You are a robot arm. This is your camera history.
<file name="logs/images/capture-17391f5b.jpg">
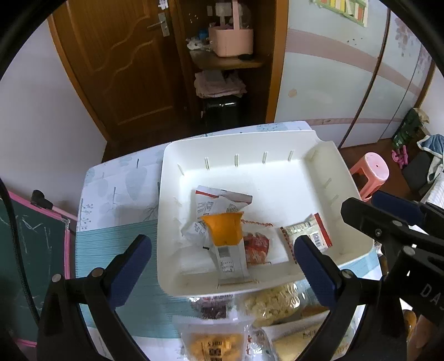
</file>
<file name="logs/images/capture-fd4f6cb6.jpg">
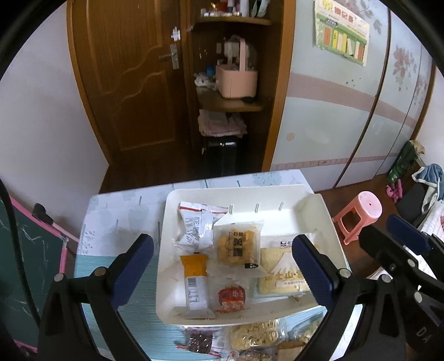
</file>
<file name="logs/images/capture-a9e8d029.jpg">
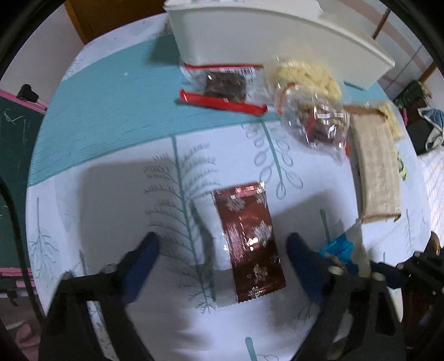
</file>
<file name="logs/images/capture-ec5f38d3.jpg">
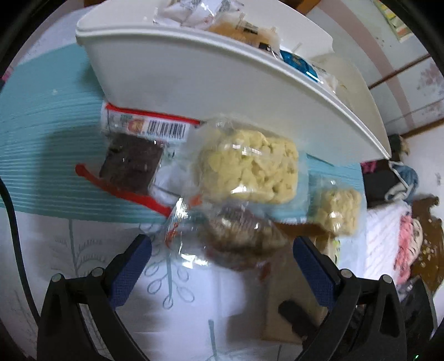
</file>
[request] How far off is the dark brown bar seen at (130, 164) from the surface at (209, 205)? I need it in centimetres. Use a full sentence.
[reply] The surface at (209, 205) and the dark brown bar seen at (130, 164) sit about 6.3 cm from each other.
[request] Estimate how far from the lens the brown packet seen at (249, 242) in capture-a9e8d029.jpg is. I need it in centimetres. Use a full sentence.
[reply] The brown packet seen at (249, 242) in capture-a9e8d029.jpg appears at a camera distance of 11.2 cm.
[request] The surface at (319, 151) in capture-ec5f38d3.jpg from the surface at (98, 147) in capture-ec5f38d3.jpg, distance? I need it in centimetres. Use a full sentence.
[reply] The estimated distance from the surface at (98, 147) in capture-ec5f38d3.jpg to the surface at (319, 151) in capture-ec5f38d3.jpg is 21.1 cm.
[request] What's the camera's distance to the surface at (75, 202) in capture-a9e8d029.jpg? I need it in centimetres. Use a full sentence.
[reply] The estimated depth of the surface at (75, 202) in capture-a9e8d029.jpg from the camera is 11.7 cm.
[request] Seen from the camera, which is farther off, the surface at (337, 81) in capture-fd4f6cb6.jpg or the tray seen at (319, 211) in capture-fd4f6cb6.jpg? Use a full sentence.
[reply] Given the surface at (337, 81) in capture-fd4f6cb6.jpg and the tray seen at (319, 211) in capture-fd4f6cb6.jpg, the farther one from the lens is the surface at (337, 81) in capture-fd4f6cb6.jpg.
